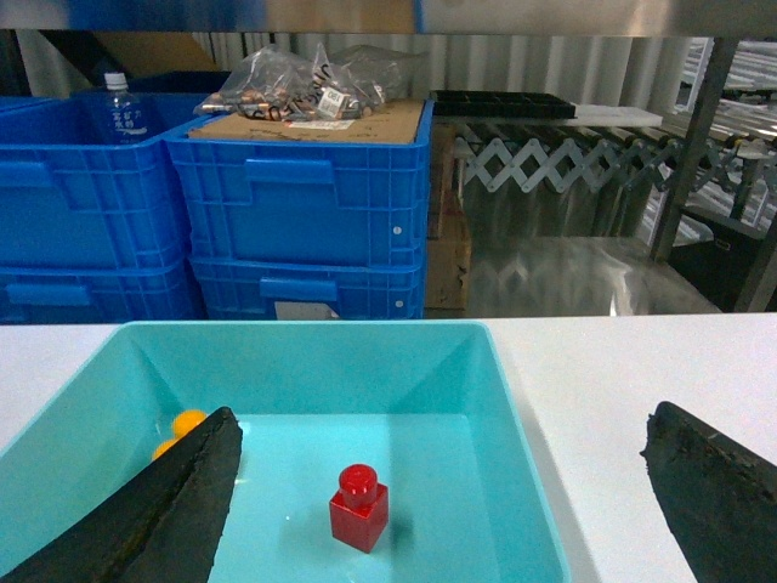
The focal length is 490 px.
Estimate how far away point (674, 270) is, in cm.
139.0
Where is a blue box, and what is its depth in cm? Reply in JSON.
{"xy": [408, 400], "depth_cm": 45.2}
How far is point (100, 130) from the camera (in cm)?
92.9
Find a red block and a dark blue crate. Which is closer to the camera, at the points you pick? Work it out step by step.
Red block: pixel (359, 503), depth ≈ 32.5 cm
Dark blue crate: pixel (308, 203), depth ≈ 60.6 cm
Compare the depths: 32.5 < 60.6
Closer to the camera: red block
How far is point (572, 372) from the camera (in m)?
0.532
